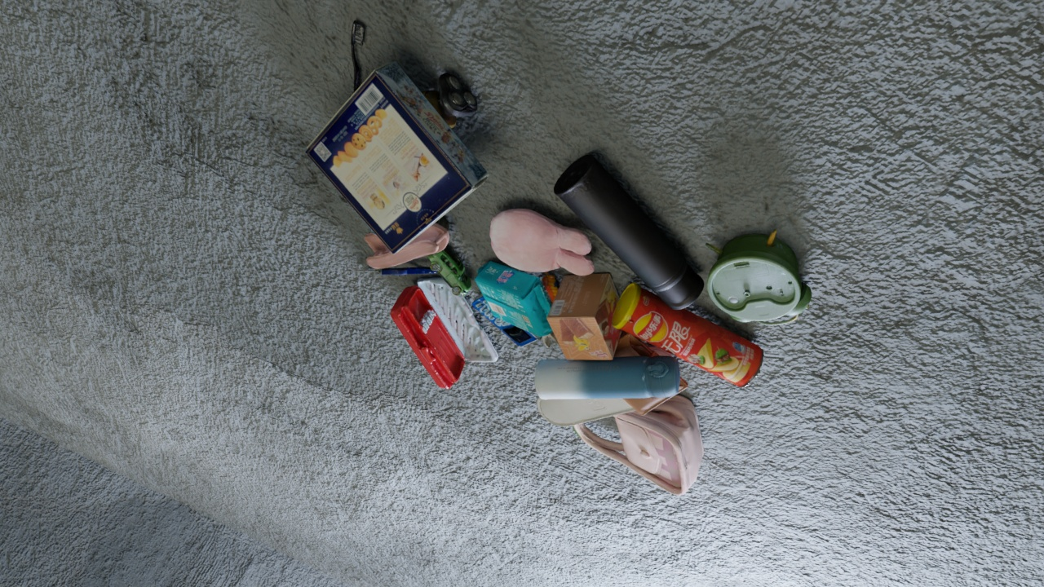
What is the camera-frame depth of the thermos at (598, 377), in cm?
112.6
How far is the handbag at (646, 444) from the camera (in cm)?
133.5
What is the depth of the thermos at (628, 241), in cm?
99.9
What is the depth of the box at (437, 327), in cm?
127.5
